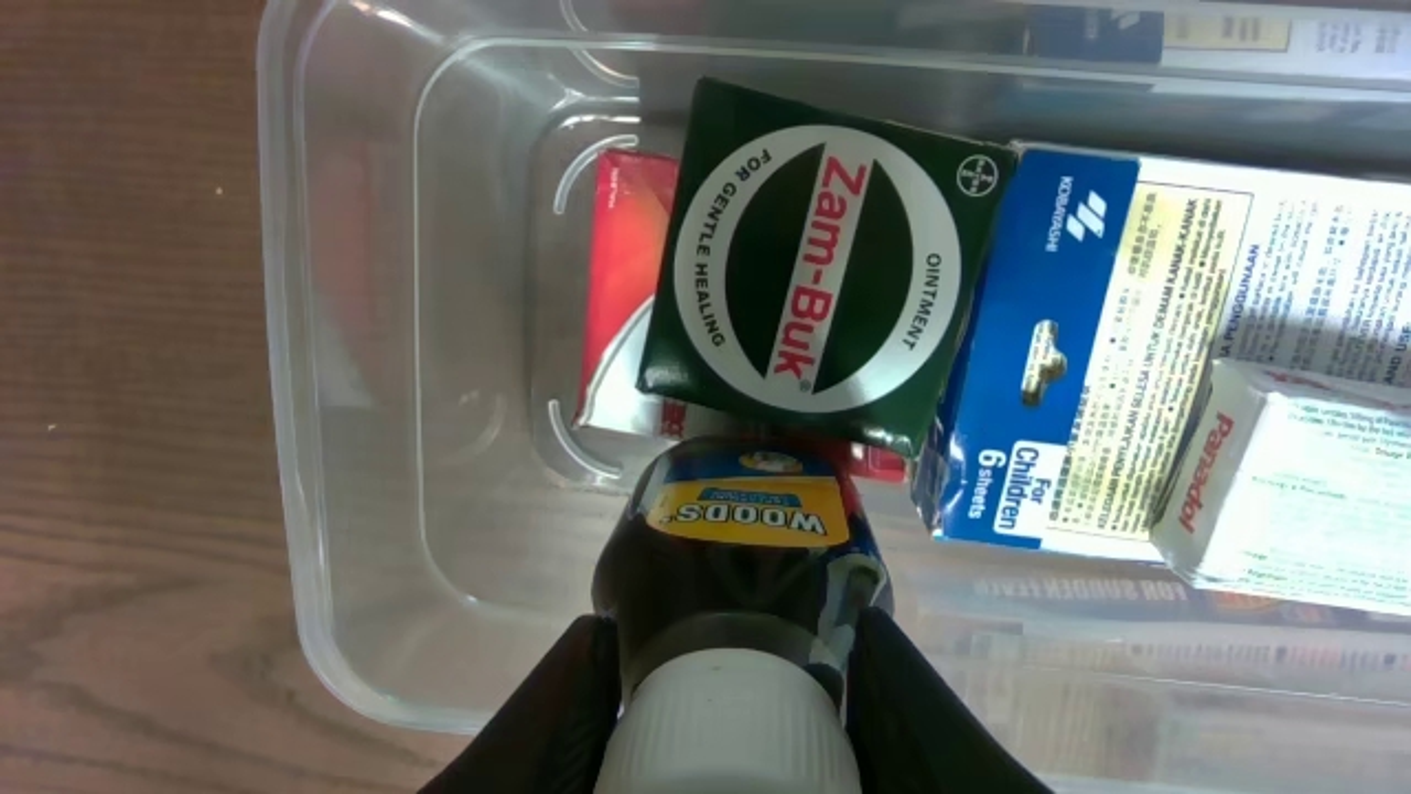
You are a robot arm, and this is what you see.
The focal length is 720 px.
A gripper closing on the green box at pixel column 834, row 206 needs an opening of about 59 millimetres.
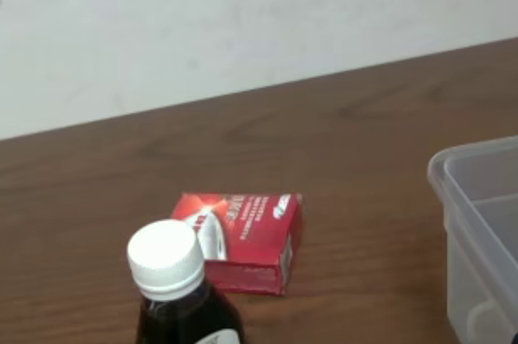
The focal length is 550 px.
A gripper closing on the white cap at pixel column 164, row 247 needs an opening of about 29 millimetres.
